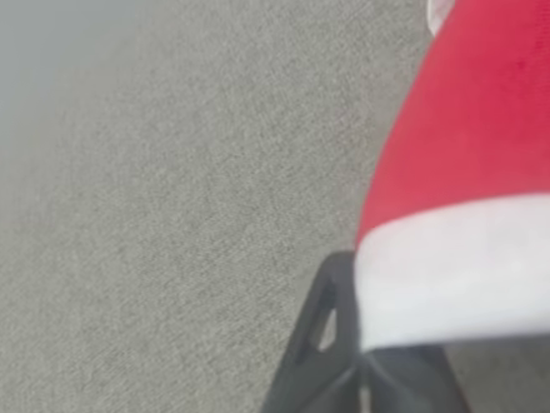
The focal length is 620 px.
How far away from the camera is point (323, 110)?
0.173m

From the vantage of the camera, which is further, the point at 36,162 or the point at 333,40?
the point at 36,162

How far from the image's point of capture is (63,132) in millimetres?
276

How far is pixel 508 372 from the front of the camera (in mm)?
116

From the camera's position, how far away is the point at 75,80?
11.43 inches

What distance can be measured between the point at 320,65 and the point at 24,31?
46.9 cm

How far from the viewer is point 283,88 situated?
0.622ft

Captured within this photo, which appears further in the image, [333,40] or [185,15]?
[185,15]

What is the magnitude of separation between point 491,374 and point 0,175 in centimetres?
25.2

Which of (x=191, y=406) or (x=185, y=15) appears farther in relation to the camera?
(x=185, y=15)

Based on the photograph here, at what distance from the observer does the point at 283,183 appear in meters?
0.174

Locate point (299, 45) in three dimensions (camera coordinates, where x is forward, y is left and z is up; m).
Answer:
(0.191, -0.007, 0.050)

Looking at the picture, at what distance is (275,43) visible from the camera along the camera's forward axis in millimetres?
200

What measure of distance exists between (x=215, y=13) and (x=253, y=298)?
0.388 feet

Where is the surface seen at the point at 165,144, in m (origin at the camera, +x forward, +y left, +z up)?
(0.220, 0.037, 0.021)

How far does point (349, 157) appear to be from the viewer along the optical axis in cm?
16.0

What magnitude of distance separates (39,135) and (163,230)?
118 mm

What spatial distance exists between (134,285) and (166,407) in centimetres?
4.3

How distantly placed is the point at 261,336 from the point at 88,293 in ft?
0.270

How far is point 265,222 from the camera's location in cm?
17.4

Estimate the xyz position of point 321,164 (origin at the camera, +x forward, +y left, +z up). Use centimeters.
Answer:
(16.7, -1.3, 1.1)
